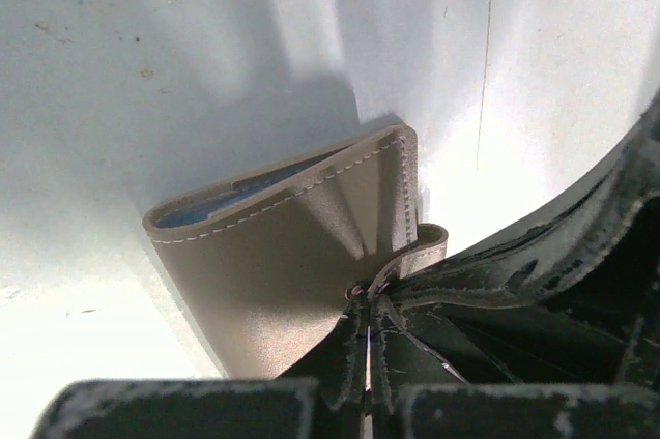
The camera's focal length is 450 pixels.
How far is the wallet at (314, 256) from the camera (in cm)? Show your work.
Physical size ≈ 7.5 cm
Opposite edges: (184, 300), (416, 222)
Size in the image = √((416 − 184)² + (300 − 222)²) = 245 px
Depth = focal length × physical size ÷ size in the image = 450 × 7.5 ÷ 245 = 13.8 cm
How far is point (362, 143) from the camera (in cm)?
12.5
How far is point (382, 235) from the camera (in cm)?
14.4
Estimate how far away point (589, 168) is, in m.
0.21
